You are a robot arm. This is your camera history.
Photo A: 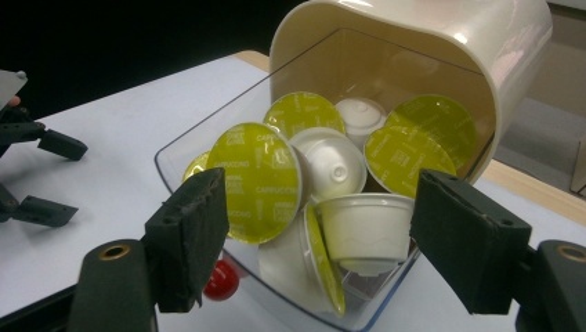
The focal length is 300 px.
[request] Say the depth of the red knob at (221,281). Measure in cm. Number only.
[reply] 12.7
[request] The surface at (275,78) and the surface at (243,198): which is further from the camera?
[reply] surface at (275,78)
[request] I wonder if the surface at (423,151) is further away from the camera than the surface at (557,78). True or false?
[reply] false
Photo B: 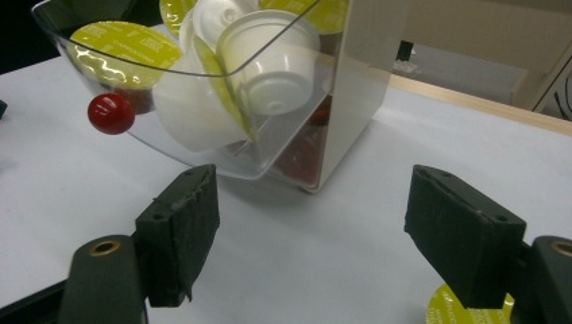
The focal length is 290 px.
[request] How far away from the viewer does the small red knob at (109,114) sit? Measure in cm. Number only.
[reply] 11.7
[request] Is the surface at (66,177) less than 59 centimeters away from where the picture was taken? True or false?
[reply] true
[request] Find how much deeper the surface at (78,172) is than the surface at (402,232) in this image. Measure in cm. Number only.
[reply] 3.4
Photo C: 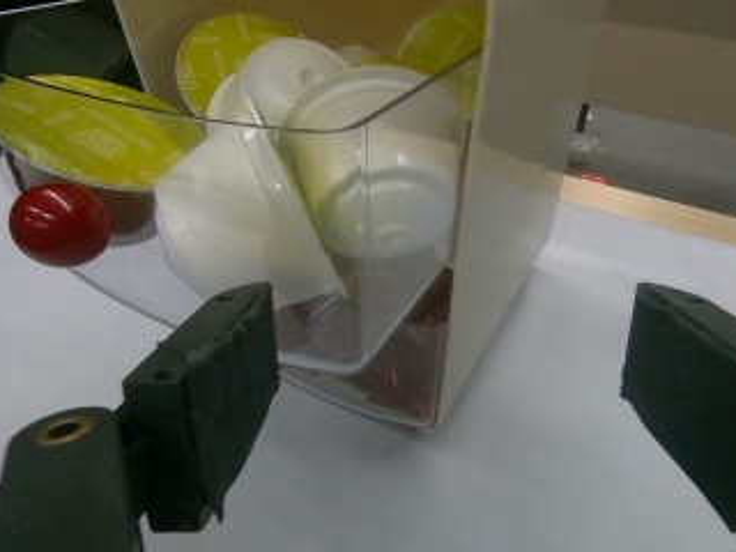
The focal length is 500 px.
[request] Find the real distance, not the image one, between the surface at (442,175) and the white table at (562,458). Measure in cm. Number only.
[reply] 16.0
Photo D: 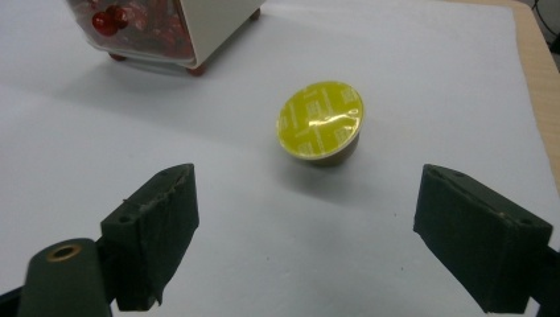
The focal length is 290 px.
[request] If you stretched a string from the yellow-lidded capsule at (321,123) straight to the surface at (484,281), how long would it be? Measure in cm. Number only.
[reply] 11.0
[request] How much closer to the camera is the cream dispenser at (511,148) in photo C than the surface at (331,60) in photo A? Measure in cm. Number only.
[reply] 6.6
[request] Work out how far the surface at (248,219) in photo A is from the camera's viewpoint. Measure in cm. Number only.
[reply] 12.7
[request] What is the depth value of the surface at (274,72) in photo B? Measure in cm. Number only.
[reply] 13.0
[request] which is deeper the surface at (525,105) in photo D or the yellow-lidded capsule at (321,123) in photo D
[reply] surface at (525,105) in photo D
